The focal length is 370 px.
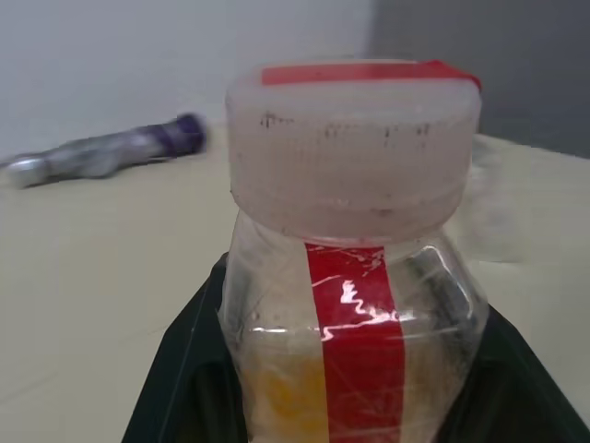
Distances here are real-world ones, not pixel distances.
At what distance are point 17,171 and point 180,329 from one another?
0.46 metres

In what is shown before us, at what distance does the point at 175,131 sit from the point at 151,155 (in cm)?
4.7

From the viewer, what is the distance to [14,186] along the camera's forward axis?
42.6cm

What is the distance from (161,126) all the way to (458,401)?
512mm

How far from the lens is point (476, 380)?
2.42 inches

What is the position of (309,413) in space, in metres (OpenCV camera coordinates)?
(0.002, 0.033, 0.062)

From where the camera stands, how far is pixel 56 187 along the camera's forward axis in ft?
1.41

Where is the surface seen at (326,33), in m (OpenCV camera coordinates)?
(0.068, -0.421, 0.806)

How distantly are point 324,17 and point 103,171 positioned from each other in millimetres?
595

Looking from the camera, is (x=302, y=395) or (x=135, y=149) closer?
(x=302, y=395)

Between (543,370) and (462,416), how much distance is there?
0.053 ft

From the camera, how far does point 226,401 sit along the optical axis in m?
0.06

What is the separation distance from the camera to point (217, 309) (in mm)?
68

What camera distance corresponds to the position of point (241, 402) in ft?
0.21

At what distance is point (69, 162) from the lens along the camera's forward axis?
1.409ft

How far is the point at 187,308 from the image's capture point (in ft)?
0.23

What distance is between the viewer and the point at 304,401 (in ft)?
0.20

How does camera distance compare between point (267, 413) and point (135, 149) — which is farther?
point (135, 149)

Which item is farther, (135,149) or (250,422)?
(135,149)

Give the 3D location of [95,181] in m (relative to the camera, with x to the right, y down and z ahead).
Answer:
(-0.247, -0.050, 0.444)
